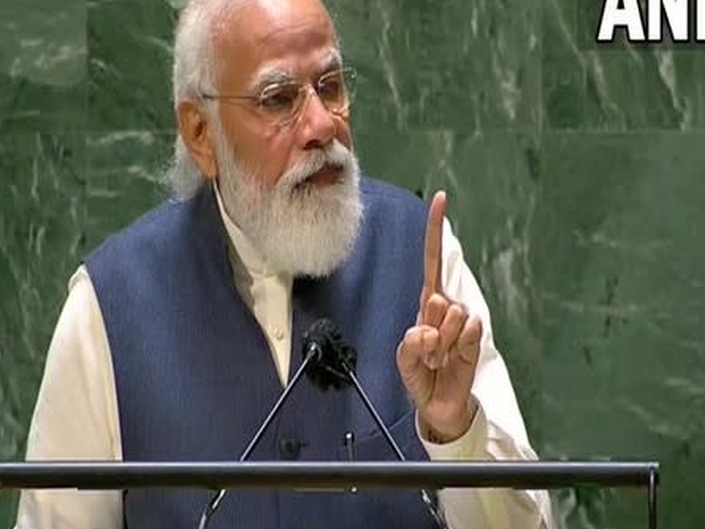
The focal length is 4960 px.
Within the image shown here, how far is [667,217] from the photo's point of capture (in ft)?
35.5

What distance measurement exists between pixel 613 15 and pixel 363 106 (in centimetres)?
58

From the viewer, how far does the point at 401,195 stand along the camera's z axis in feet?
28.2

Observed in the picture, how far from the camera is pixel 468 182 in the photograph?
35.4ft

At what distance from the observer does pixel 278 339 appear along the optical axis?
819 cm

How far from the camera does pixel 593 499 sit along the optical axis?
10912 millimetres

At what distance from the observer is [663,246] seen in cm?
1082

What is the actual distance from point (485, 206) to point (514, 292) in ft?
0.65

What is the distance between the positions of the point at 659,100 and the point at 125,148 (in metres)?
1.17

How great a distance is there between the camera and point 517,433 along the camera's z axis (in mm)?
7667

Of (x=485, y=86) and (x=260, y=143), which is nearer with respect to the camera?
(x=260, y=143)

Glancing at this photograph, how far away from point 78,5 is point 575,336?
131cm

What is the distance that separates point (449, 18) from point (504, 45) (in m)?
0.15

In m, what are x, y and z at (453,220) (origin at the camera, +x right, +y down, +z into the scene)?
(0.22, -0.09, 10.73)

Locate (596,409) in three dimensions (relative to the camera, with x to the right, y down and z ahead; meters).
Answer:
(0.53, 0.32, 10.84)

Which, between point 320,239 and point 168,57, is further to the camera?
point 168,57

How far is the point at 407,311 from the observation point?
26.9 feet

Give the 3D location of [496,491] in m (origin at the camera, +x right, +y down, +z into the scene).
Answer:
(0.21, 0.34, 7.39)

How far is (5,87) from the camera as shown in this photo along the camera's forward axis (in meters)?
10.7

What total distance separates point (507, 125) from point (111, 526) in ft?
10.2

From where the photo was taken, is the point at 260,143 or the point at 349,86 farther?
the point at 349,86
